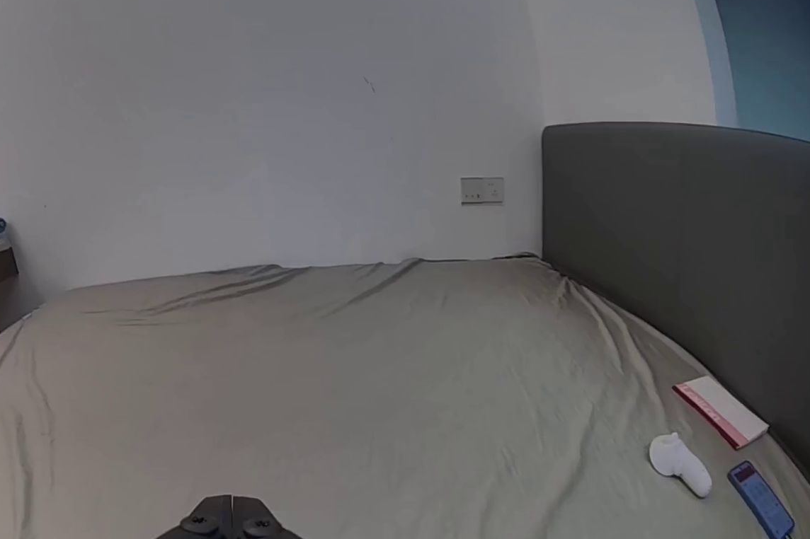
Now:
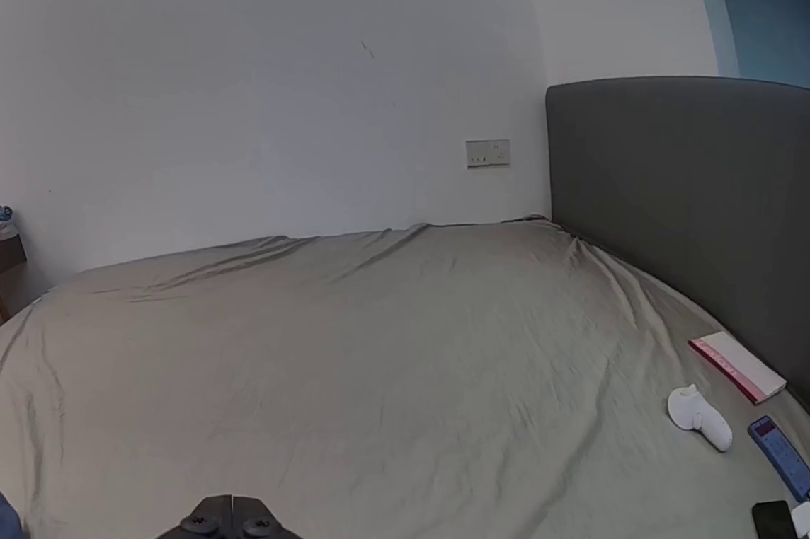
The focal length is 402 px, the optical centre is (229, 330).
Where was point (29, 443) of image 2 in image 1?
[18, 468]
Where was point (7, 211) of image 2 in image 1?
[1, 223]
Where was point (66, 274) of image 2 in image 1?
[57, 291]
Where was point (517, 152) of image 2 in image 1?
[511, 190]
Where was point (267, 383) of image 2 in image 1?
[258, 418]
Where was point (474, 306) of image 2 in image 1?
[463, 347]
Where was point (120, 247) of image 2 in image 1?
[113, 267]
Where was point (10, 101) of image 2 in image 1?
[11, 113]
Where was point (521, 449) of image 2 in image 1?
[505, 493]
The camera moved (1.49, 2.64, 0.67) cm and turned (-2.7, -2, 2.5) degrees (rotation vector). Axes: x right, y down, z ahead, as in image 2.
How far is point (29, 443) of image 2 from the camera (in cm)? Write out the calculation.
Match in image 1: (18, 468)
Lens distortion: too large to triangulate
Depth ≈ 61.7 cm
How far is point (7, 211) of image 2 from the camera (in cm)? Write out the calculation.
Match in image 1: (1, 223)
Lens distortion: too large to triangulate
Depth ≈ 162.6 cm
